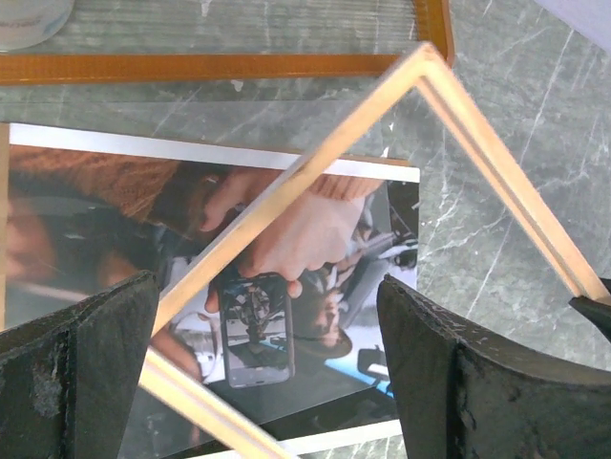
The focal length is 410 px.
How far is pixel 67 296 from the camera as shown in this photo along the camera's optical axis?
0.318 m

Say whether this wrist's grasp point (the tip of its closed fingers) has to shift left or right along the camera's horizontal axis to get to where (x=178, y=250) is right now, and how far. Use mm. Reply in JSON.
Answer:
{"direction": "left", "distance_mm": 98}

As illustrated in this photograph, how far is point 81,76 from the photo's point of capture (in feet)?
1.018

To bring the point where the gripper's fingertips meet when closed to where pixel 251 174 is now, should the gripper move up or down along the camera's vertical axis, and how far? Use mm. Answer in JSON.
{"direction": "up", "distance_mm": 70}

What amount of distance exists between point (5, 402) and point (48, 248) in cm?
29.1

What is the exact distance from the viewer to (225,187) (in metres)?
0.376

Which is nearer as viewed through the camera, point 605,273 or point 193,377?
point 193,377

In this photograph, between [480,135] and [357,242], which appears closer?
[480,135]

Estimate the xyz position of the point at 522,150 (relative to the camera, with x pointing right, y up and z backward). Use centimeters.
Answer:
(29.0, 10.5, -56.6)

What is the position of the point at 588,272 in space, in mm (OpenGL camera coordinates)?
(246, -37, -370)

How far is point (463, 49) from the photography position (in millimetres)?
517

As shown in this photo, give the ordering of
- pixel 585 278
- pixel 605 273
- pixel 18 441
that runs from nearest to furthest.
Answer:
1. pixel 18 441
2. pixel 585 278
3. pixel 605 273

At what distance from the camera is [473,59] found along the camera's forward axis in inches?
20.64

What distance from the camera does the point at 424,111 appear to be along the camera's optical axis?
48.9 cm

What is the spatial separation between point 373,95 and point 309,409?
1.001 feet

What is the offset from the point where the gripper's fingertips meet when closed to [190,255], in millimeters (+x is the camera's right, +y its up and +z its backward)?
(-88, -5, -213)

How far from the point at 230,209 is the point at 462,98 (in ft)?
0.698

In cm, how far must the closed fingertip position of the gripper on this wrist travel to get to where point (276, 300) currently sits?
25.6

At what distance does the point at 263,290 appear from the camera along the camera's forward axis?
39.3 cm

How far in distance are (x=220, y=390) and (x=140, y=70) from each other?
0.288 m

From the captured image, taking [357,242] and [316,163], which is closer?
[316,163]

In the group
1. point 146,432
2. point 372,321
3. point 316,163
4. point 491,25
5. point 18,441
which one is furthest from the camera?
point 491,25

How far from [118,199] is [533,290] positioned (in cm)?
53.5

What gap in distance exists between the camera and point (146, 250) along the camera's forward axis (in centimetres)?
34.5

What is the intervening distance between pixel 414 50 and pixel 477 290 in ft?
1.109

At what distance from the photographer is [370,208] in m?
0.447

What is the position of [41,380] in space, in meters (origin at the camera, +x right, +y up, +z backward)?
(-0.050, -0.029, -0.075)
